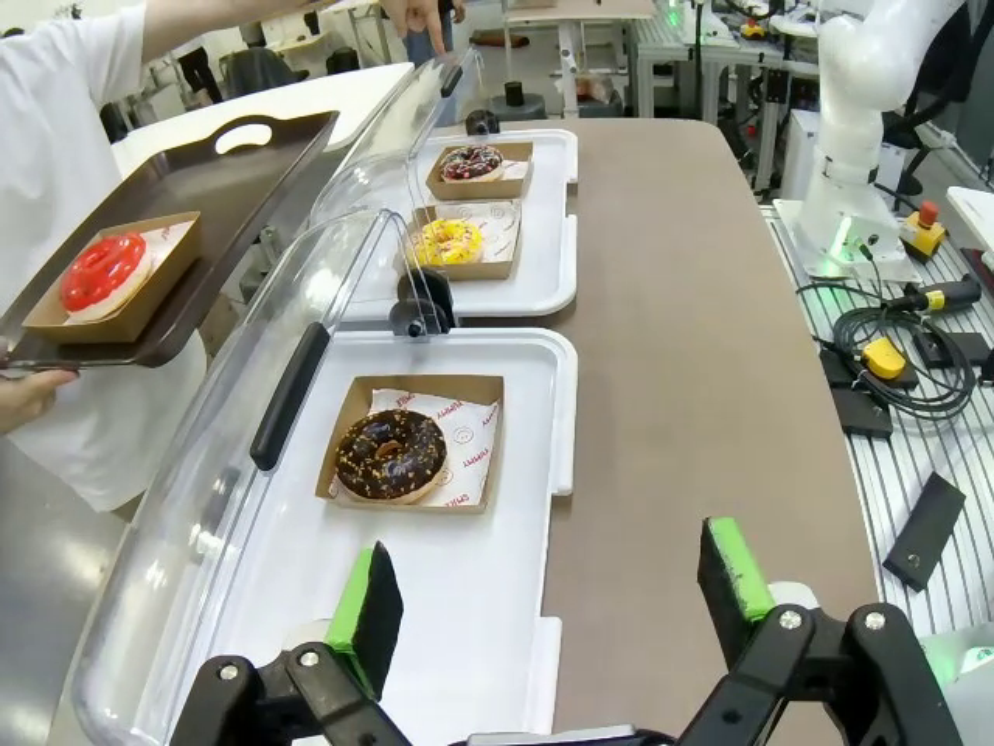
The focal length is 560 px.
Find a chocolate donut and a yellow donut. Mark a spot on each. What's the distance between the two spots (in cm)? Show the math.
Chocolate donut: pixel (392, 454), depth ~ 45.1 cm
Yellow donut: pixel (451, 241), depth ~ 65.0 cm
Offset in the image plane ~ 22.6 cm
Depth offset = 65.0 - 45.1 = 19.9 cm
Distance = sqrt(offset in the image plane**2 + depth offset**2) = sqrt(22.6**2 + 19.9**2) = 30.1 cm
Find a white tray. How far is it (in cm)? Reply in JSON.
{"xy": [474, 669], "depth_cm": 35.3}
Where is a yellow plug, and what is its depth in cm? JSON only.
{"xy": [886, 361], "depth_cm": 62.6}
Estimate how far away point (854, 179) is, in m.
0.707
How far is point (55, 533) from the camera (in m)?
1.472
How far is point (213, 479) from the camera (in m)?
0.295
